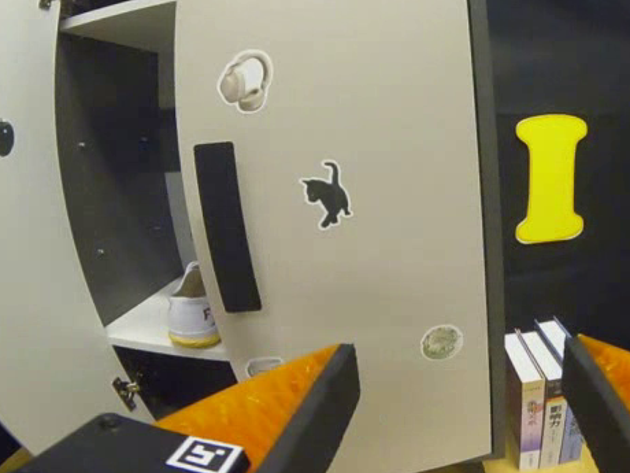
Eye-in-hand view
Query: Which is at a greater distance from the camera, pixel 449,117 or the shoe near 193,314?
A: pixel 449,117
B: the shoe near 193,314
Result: B
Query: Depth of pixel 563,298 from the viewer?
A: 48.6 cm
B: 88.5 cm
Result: B
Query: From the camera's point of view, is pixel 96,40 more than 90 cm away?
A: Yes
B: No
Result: B
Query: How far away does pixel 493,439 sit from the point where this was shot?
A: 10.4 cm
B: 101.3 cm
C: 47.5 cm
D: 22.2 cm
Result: C
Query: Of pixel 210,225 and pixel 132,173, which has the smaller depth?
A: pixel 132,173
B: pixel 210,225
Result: B
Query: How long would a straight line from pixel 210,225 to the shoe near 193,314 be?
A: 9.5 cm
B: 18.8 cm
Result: B
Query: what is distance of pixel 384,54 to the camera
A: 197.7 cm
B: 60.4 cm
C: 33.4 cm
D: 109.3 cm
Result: C
